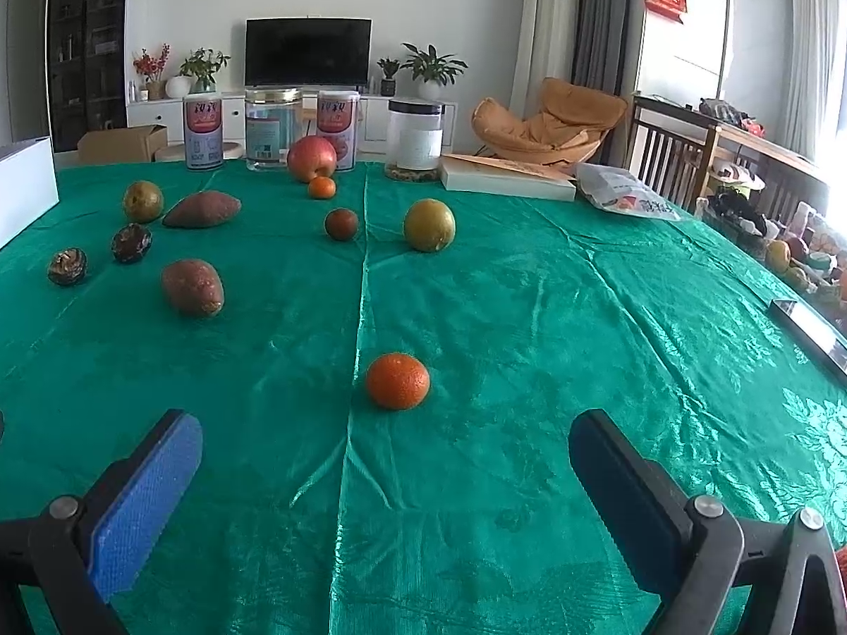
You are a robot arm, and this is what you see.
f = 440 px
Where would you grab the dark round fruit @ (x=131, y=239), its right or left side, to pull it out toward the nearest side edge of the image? left
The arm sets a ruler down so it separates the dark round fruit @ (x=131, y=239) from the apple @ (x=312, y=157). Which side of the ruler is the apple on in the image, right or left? right
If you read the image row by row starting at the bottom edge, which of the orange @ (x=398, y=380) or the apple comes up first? the orange
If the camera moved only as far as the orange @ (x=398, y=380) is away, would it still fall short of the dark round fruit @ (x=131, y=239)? yes
